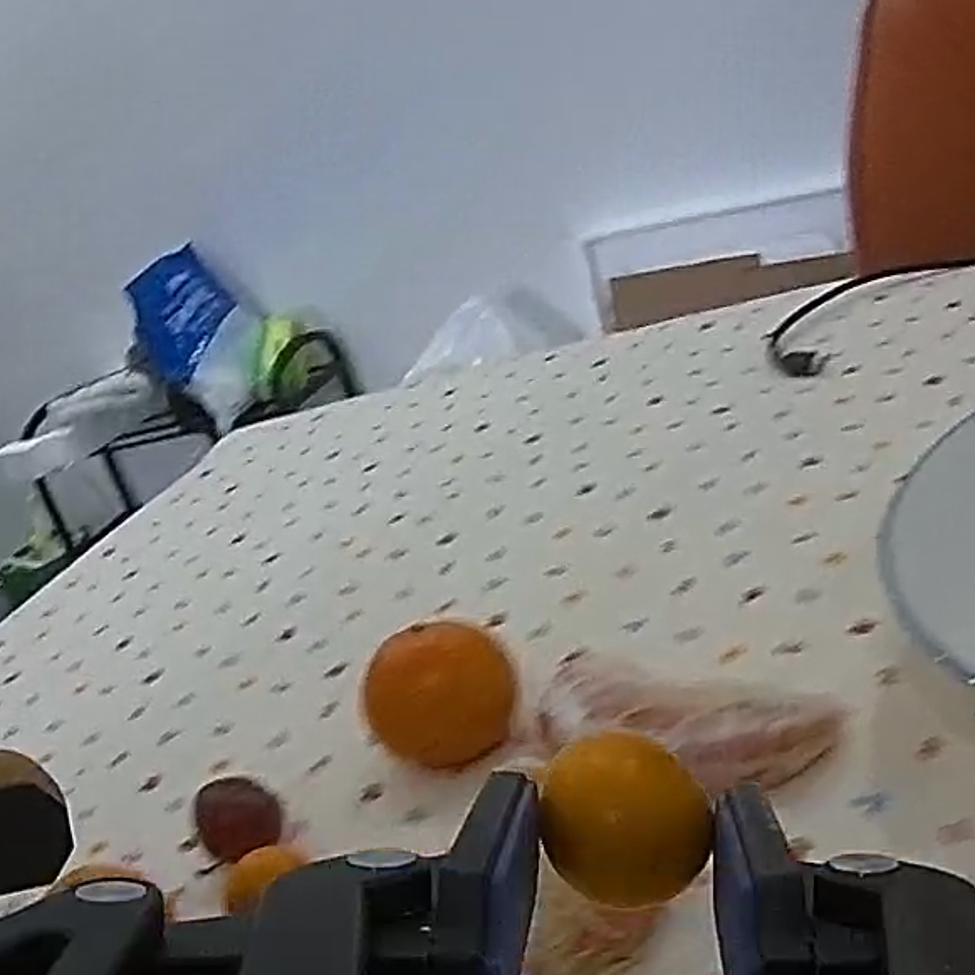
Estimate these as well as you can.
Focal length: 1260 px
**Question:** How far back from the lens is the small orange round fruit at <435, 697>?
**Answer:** roughly 329 mm

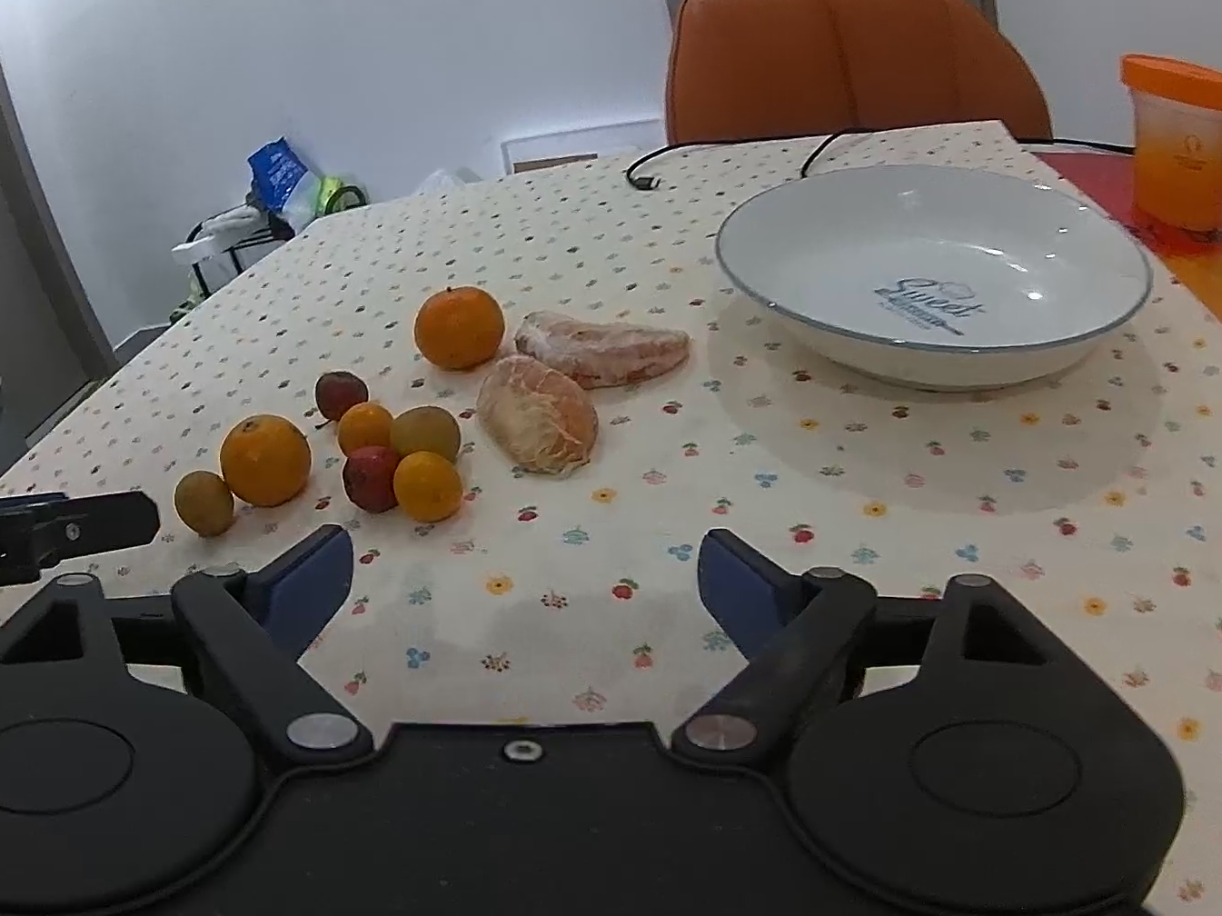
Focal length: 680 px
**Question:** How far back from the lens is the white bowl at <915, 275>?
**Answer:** roughly 296 mm

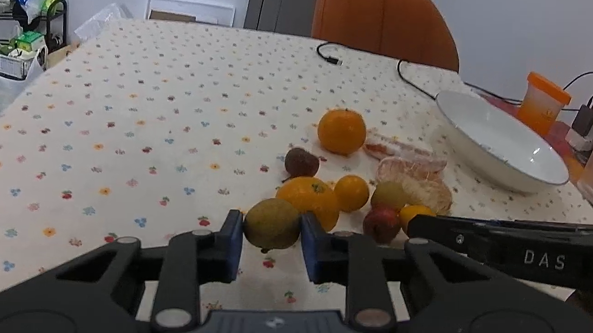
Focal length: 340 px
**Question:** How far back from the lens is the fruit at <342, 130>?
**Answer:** roughly 287 mm

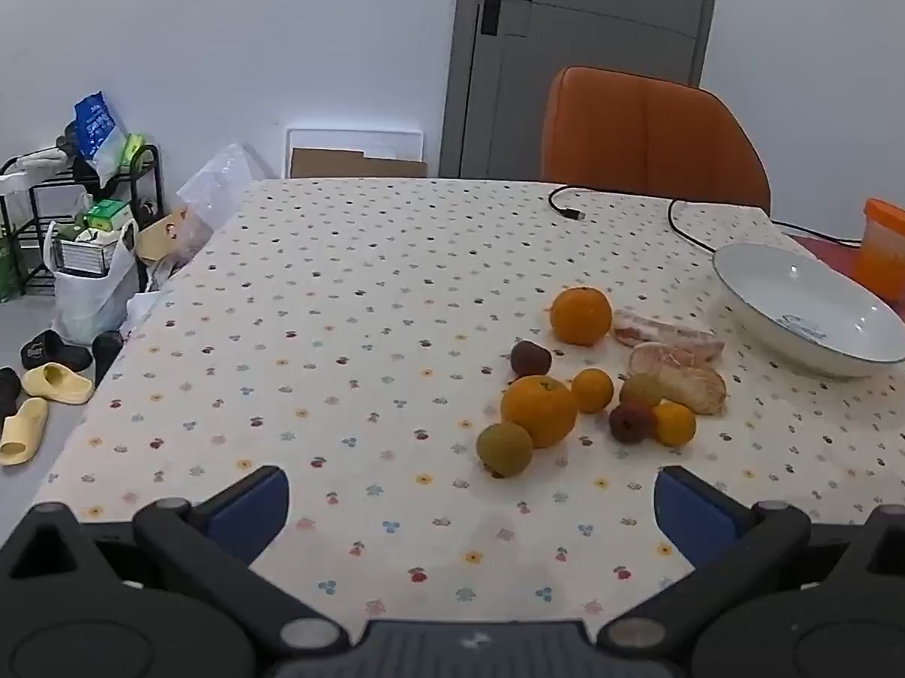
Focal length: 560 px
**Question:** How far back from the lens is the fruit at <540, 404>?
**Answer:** roughly 280 mm

